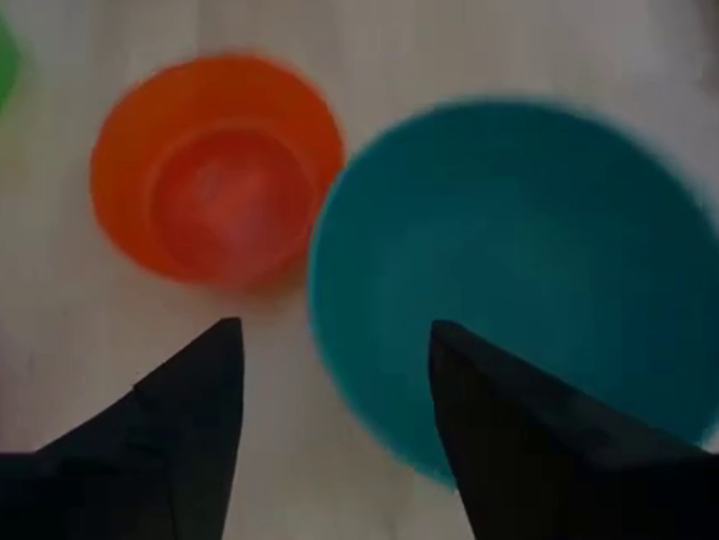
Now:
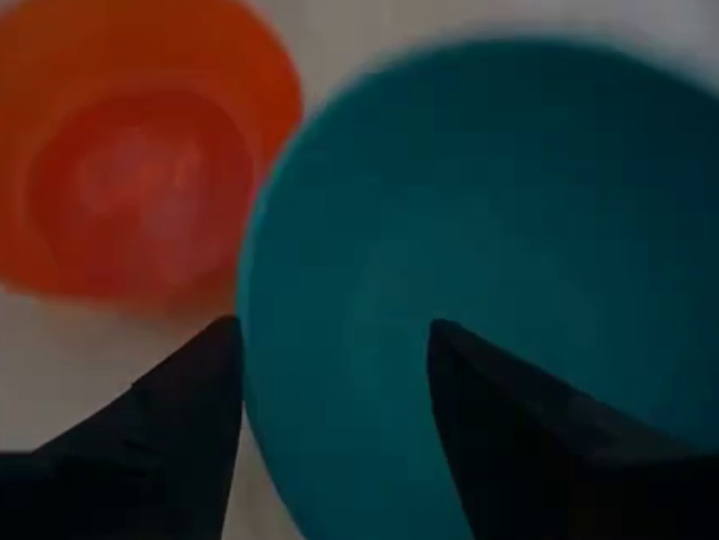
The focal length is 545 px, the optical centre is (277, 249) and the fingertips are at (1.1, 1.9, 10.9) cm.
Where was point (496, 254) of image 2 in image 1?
[485, 252]
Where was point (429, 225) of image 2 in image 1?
[435, 233]
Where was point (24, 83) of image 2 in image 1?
[146, 133]
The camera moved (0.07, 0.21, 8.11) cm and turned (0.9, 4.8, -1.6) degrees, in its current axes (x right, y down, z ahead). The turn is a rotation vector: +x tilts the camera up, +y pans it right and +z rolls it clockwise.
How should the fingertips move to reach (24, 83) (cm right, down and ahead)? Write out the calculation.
Match in image 1: (146, 133)
Lens distortion: small
With the camera's turn undone = (146, 133) rotated by (-0.9, -4.8, 1.6) degrees = (100, 135)
Parallax in x = 100 - 24 = 76 px
Pixels from centre = 100 - 277 = -177 px
Depth = (focal length * move right - pixels from centre * move ahead) / parallax = (545 * 0.07 - (-177) * 8.11) / 76 = (38.15 - (-1435.47)) / 76 = 1473.62 / 76 = 19.4 cm
Right of the camera = (x - centre x) * depth / focal length = (24 - 277) * 19.4 / 545 = -9.0 cm
Down from the camera = (y - centre y) * depth / focal length = (83 - 249) * 19.4 / 545 = -5.9 cm
Offset = (right, down, depth) - fingertips = (-9.0, -5.9, 19.4) - (1.1, 1.9, 10.9) = (-10.1, -7.8, 8.5) cm
Between the fingers? no
